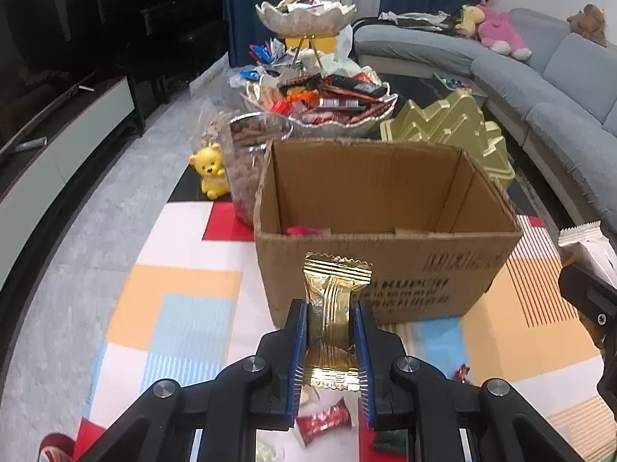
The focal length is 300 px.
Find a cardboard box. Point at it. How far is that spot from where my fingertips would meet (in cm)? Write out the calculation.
Where the fingertips would meet: pixel (329, 310), depth: about 13.1 cm
Cardboard box: pixel (415, 210), depth: about 39.4 cm
Forward = object depth - fingertip depth = 39.4 - 13.1 = 26.3 cm
Right of the fingertips: about 11.6 cm
Down from the fingertips: about -6.5 cm
Total distance = sqrt(forward^2 + right^2 + down^2) = sqrt(26.3^2 + 11.6^2 + (-6.5)^2) = 29.5 cm
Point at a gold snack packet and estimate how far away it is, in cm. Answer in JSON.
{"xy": [332, 280], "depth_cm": 12.5}
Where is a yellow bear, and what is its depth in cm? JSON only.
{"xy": [208, 162], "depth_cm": 42.9}
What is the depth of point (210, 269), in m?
0.376
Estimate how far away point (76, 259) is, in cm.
84.6
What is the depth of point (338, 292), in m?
0.123
